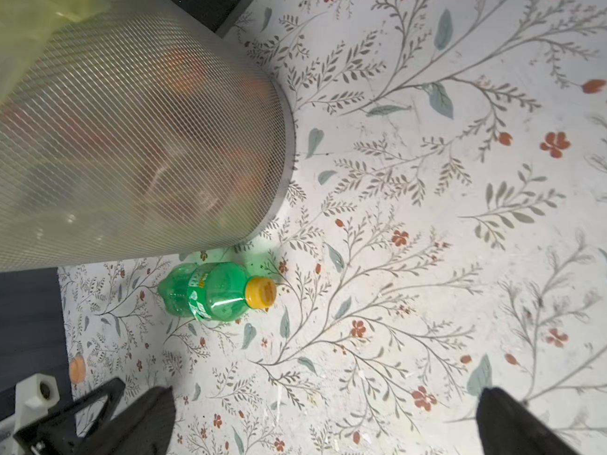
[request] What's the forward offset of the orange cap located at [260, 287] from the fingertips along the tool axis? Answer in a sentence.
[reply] The along-axis distance from the fingertips to the orange cap located at [260, 287] works out to 19.1 cm.
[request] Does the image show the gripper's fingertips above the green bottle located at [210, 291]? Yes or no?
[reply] No.
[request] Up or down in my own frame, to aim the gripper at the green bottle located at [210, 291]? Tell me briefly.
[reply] Go down.
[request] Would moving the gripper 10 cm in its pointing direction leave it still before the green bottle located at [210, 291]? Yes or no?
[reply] yes
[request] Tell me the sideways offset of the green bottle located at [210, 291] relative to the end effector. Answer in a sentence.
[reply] The lateral offset of the green bottle located at [210, 291] from the gripper fingertips is 11.8 cm left.
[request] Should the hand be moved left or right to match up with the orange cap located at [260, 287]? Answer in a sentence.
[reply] Aligning the TCP with the orange cap located at [260, 287] requires a shift to the left.
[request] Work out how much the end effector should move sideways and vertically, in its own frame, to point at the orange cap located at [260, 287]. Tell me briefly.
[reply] Move the gripper 6.3 cm left and 10.3 cm down.
